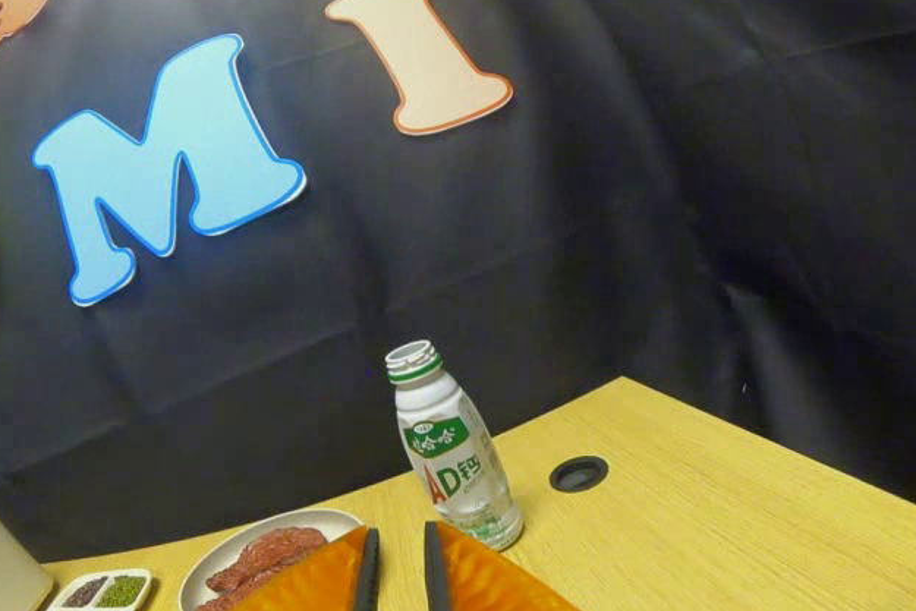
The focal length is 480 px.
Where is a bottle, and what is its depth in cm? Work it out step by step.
Position in the image: (455, 447)
Endpoints: (410, 465), (489, 432)
Apparent size = sqrt((489 - 410)**2 + (465 - 432)**2) = 86 px
True size ~ 6.3 cm
Distance from the camera = focal length * true size / apparent size = 480 * 6.3 / 86 = 35.2 cm
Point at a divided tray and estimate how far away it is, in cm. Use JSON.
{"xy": [97, 605], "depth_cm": 37.9}
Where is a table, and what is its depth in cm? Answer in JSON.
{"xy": [740, 569], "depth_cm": 21.5}
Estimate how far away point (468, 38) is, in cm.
52.9
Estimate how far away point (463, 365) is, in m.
0.592
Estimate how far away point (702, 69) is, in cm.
42.6
